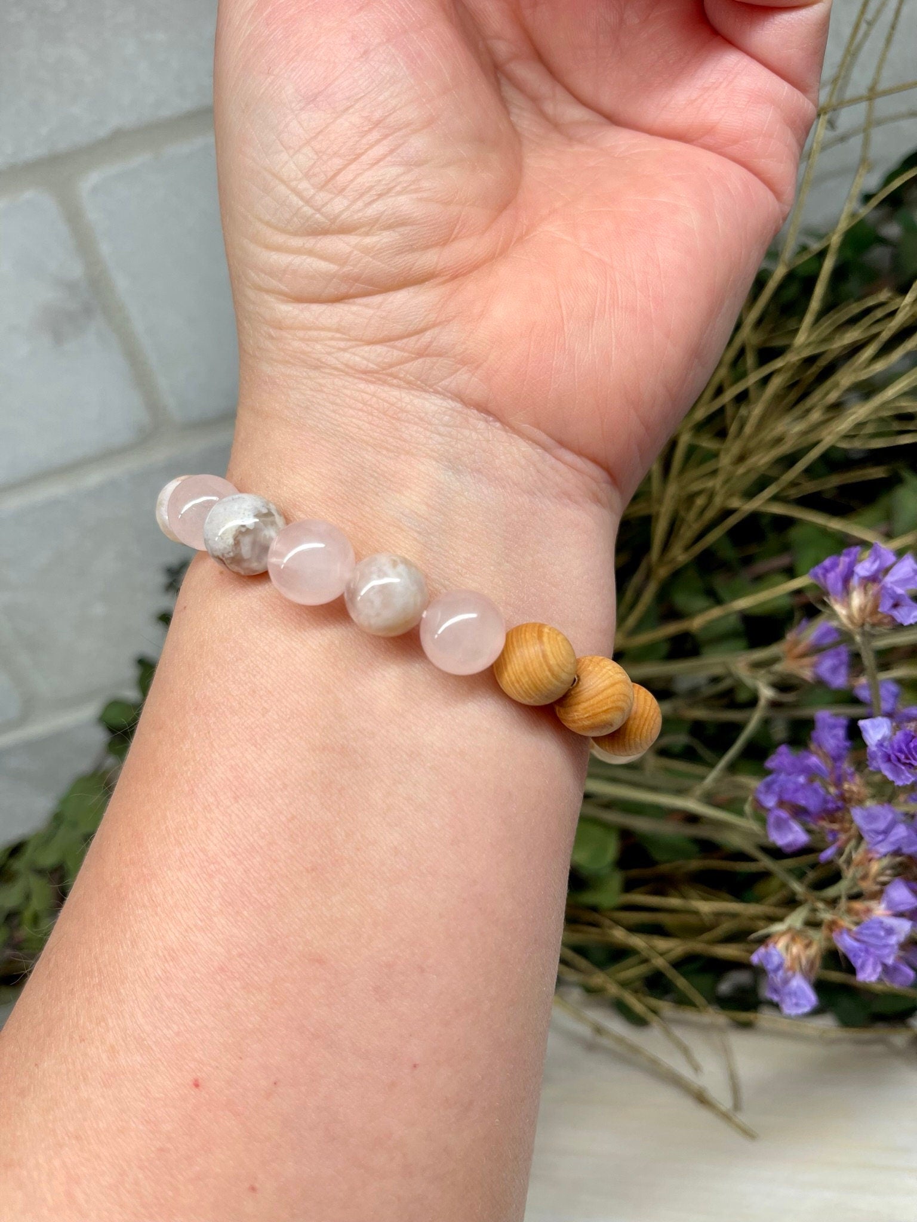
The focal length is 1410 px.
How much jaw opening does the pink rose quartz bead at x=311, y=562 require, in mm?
12
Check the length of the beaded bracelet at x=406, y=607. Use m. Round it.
0.08
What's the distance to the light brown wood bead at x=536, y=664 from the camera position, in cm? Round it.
19
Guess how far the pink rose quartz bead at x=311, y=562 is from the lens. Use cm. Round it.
20
